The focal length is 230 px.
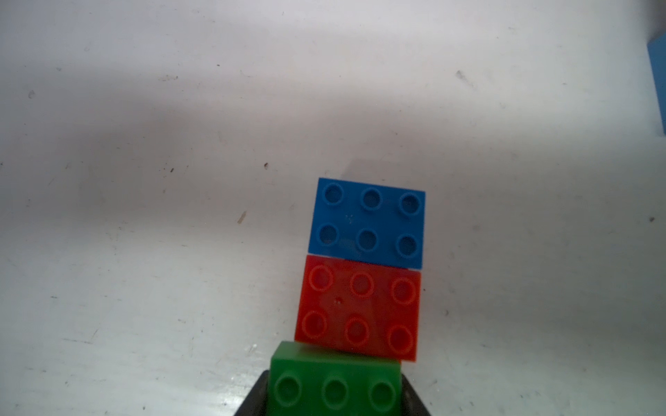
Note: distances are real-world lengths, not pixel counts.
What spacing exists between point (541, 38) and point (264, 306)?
0.20 metres

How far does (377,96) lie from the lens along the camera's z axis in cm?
12.9

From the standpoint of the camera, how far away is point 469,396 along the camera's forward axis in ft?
0.38

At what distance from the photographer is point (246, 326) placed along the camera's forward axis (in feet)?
0.40

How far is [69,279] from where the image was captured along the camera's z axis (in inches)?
4.90

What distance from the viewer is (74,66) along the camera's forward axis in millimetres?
134

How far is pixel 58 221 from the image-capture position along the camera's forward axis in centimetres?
12.7

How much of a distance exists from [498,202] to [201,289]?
0.16m

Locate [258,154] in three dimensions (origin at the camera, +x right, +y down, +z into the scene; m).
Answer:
(-0.041, -0.027, 0.128)

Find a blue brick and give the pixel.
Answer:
(368, 223)

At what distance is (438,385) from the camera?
117 millimetres

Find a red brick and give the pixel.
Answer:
(358, 309)

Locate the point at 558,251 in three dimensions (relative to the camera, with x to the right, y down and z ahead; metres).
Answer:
(0.116, 0.021, 0.120)

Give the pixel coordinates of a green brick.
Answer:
(335, 381)

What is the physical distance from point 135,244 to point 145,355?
5.4cm

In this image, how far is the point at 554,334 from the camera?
11.8 cm
